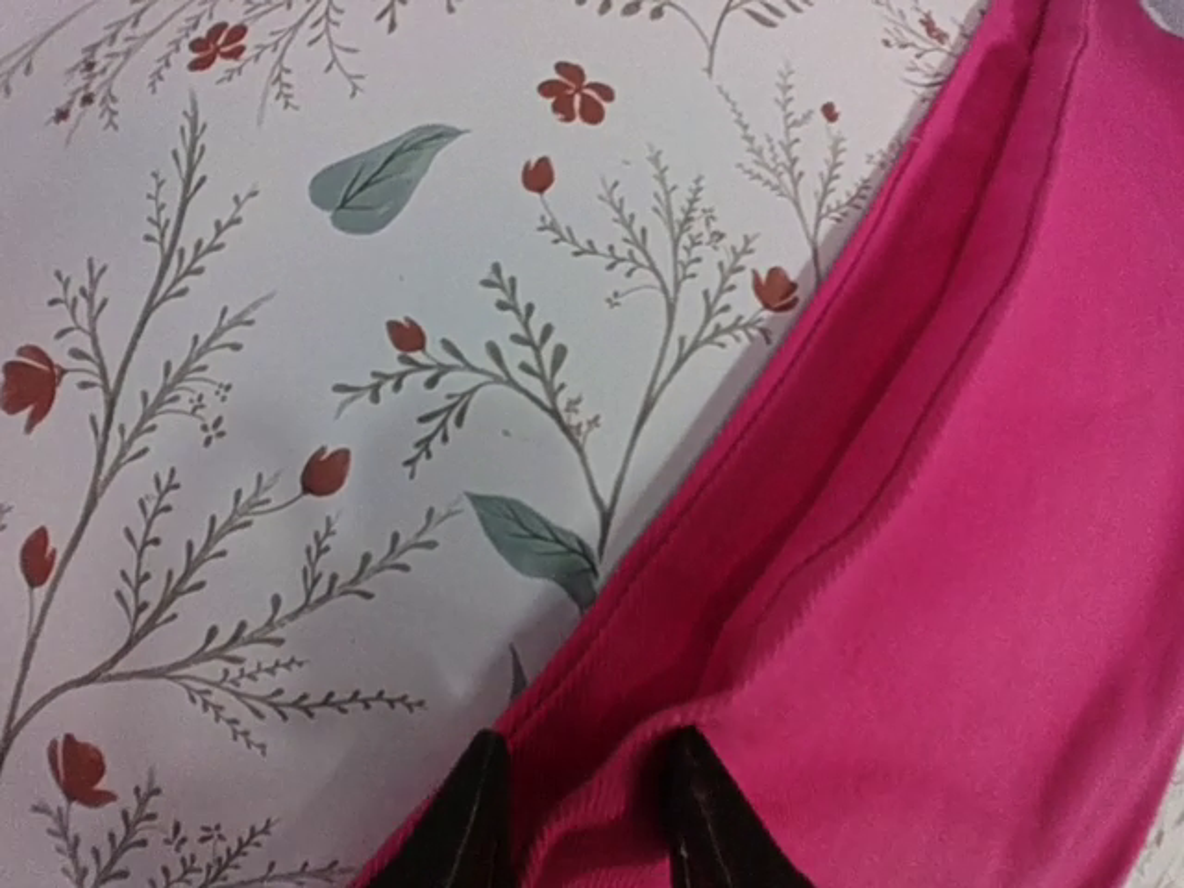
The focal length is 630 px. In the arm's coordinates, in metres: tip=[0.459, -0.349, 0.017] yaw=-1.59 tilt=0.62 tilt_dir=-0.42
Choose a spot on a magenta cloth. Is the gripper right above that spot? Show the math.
Magenta cloth: at (907, 592)
Spot straight below the gripper: (575, 737)
Offset right in the image ~ 0.072 m
Offset up in the image ~ 0.021 m
Image right, in the arm's axes = (cos(yaw), sin(yaw)) = (cos(-1.59), sin(-1.59)) = (-0.019, -1.000)
Image up, in the arm's axes = (-sin(yaw), cos(yaw)) = (1.000, -0.019)
Move = offset right * image right + offset up * image up = 0.072 * (-0.019, -1.000) + 0.021 * (1.000, -0.019) = (0.020, -0.072) m
Goal = tip + move = (0.459, -0.349) + (0.020, -0.072) = (0.479, -0.421) m
Distance to move = sqrt(0.020**2 + (-0.072)**2) = 0.075 m
Lined up (within 0.02 m)? 0.075 >= 0.02, so no
